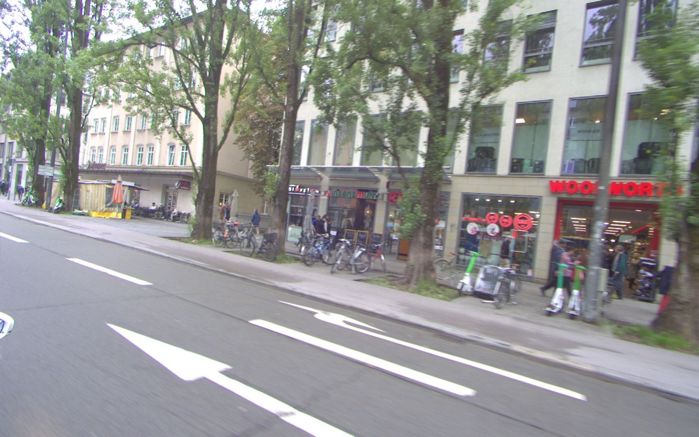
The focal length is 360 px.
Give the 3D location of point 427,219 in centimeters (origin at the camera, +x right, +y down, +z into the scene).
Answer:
(216, -25, 1022)

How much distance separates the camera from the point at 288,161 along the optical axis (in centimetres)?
1341

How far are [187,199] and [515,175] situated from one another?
2352cm

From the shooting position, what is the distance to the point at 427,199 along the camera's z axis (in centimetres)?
1025

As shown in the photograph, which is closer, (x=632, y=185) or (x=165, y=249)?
(x=165, y=249)

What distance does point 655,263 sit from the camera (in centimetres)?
1243

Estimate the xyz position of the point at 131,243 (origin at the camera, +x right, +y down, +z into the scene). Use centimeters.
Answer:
(-773, 51, 1265)

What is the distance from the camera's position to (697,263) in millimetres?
6924

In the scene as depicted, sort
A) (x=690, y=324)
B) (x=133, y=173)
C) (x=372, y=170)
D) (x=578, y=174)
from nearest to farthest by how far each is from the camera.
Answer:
(x=690, y=324)
(x=578, y=174)
(x=372, y=170)
(x=133, y=173)

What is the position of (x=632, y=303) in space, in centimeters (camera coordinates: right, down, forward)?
(932, 239, 1192)

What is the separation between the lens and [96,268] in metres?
7.57

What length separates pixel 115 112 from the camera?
3551 cm

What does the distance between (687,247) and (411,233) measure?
5.88 metres

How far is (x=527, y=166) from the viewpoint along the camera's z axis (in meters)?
15.2

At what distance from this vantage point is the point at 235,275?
9178 millimetres

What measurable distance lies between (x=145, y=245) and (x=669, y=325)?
47.8 ft

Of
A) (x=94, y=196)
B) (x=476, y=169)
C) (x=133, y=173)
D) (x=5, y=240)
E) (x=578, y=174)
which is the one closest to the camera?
(x=5, y=240)

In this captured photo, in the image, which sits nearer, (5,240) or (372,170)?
(5,240)

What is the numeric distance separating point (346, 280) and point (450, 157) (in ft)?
14.3

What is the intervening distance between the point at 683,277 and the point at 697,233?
856 mm

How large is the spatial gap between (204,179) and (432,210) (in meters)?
10.6

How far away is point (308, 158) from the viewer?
856 inches
